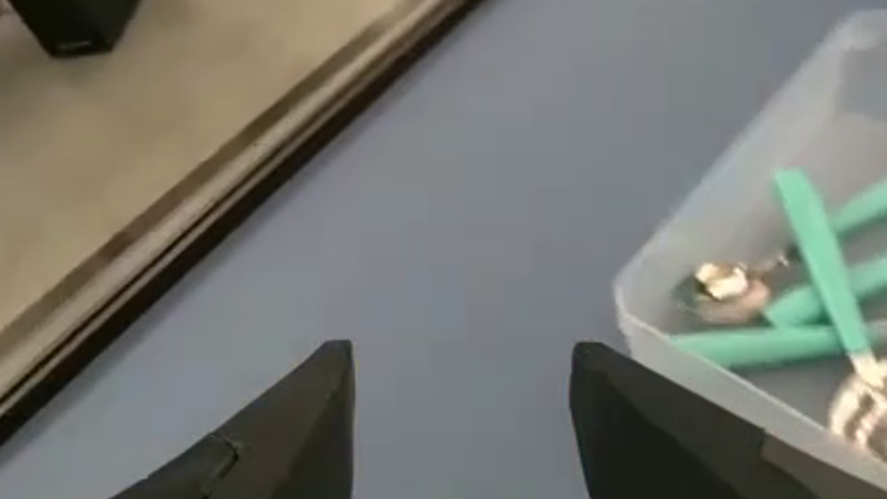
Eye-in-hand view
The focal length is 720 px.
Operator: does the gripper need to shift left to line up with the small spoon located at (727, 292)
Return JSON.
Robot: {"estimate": false}
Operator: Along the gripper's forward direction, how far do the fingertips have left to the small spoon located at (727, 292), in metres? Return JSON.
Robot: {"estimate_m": 0.246}
